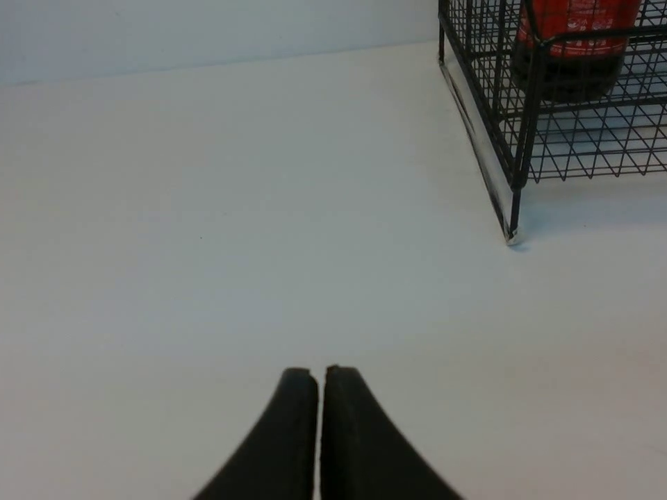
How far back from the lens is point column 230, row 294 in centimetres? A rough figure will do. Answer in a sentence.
I'd say 33 centimetres.
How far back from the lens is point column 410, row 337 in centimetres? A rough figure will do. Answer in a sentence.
I'd say 30 centimetres.
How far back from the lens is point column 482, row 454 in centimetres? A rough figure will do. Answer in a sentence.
I'd say 25 centimetres.
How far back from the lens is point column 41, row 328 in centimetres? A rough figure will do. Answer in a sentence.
I'd say 32 centimetres.
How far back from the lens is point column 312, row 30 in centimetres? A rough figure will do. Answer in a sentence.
I'd say 55 centimetres.
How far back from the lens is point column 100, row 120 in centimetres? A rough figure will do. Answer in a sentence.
I'd say 49 centimetres.
